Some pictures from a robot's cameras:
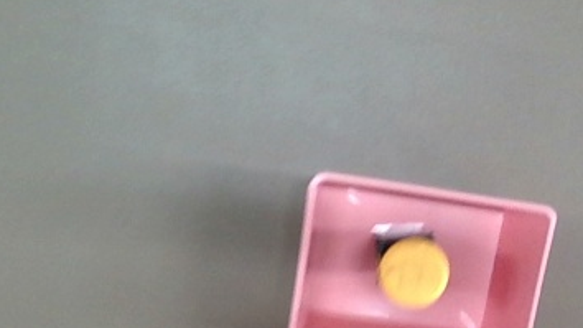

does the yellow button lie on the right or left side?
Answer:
right
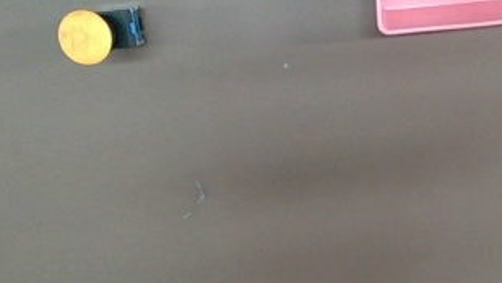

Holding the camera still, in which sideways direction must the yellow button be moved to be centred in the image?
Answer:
right
